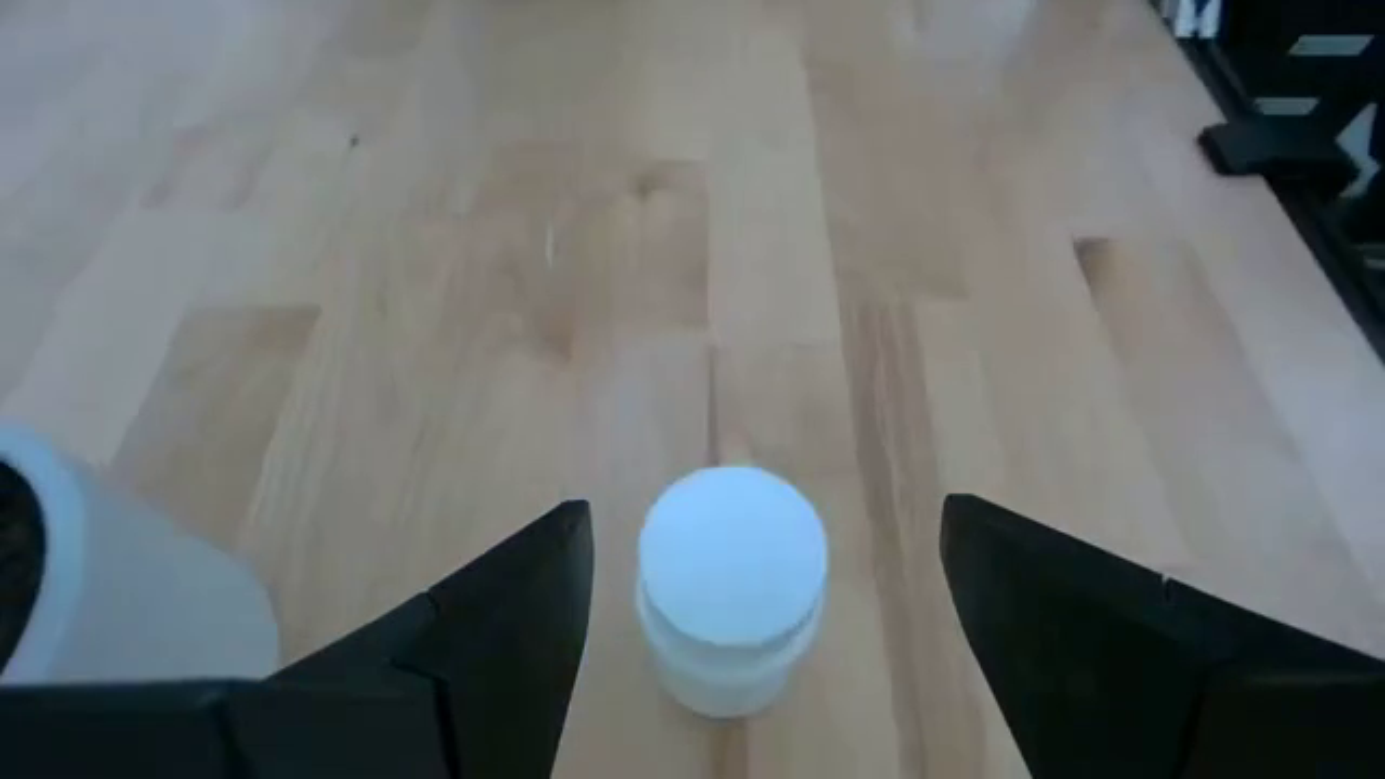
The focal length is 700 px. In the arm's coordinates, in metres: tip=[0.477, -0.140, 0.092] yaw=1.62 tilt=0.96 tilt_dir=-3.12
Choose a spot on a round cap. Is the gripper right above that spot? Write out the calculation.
Round cap: at (732, 539)
Going straight down, the gripper lands at: (749, 570)
Gap right in the picture ≈ -0.003 m
Gap up in the picture ≈ 0.006 m
Picture right, in the arm's axes = (cos(yaw), sin(yaw)) = (cos(1.62), sin(1.62)) = (-0.049, 0.999)
Picture up, in the arm's axes = (-sin(yaw), cos(yaw)) = (-0.999, -0.049)
Move = gap right · picture right + gap up · picture up = -0.003 · (-0.049, 0.999) + 0.006 · (-0.999, -0.049) = (-0.006, -0.003) m
Goal = tip + move = (0.477, -0.140) + (-0.006, -0.003) = (0.471, -0.143) m
Distance to move = √((-0.006)² + (-0.003)²) = 0.007 m
Lined up (within 0.02 m)? 0.007 < 0.02, so yes
